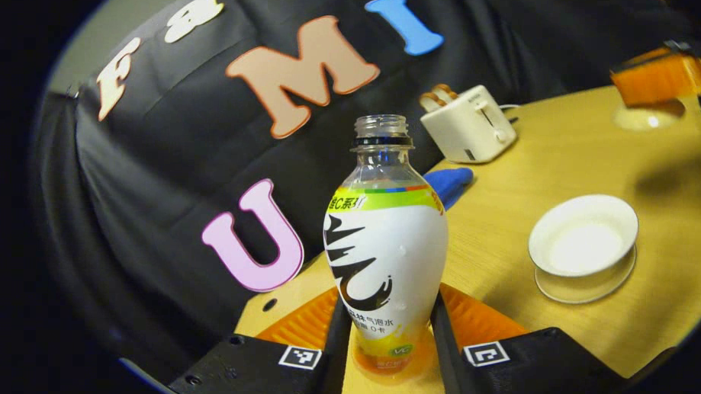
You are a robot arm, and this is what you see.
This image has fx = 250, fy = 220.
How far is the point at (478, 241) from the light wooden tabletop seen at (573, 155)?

21.9 cm

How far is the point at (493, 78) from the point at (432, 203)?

80.1 cm

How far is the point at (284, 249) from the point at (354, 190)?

59.6 cm

